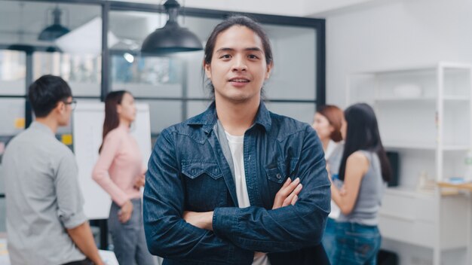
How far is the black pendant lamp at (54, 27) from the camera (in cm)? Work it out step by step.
Edge pixels: (57, 6), (38, 40)
Physical span: about 32.0 cm
Span in the image = sqrt((57 - 38)^2 + (40 - 6)^2) = 39 px
Focal length: about 570 px
Depth = focal length * physical span / span in the image = 570 * 32.0 / 39 = 467.7 cm
